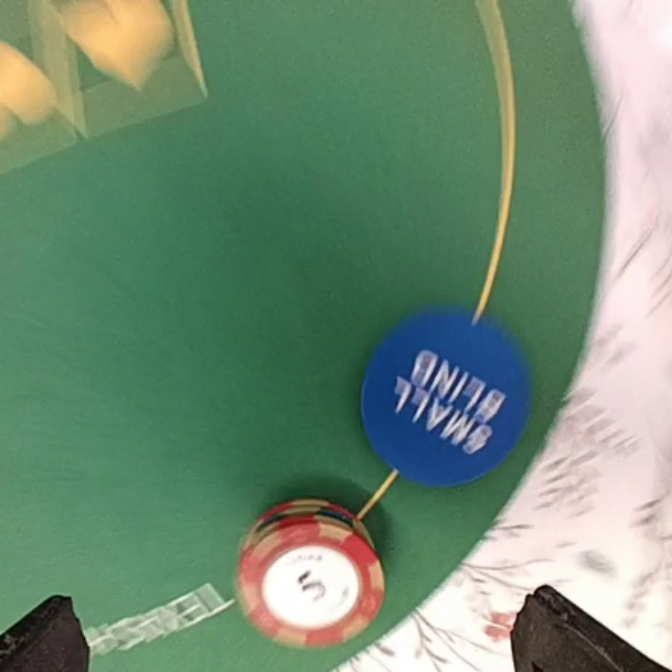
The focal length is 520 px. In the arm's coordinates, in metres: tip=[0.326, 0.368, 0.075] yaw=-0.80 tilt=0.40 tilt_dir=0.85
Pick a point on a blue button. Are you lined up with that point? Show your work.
Blue button: pixel (448, 381)
Where the gripper would land: (305, 549)
Gap right in the image ≈ 0.041 m
Gap up in the image ≈ 0.044 m
Image right, in the arm's axes = (cos(yaw), sin(yaw)) = (cos(-0.80), sin(-0.80)) = (0.697, -0.717)
Image up, in the arm's axes = (-sin(yaw), cos(yaw)) = (0.717, 0.697)
Move = gap right * image right + gap up * image up = 0.041 * (0.697, -0.717) + 0.044 * (0.717, 0.697) = (0.060, 0.001) m
Target = tip + move = (0.326, 0.368) + (0.060, 0.001) = (0.386, 0.369) m
Distance to move = sqrt(0.060^2 + 0.001^2) = 0.060 m
Lined up (within 0.02 m)? 0.060 >= 0.02, so no
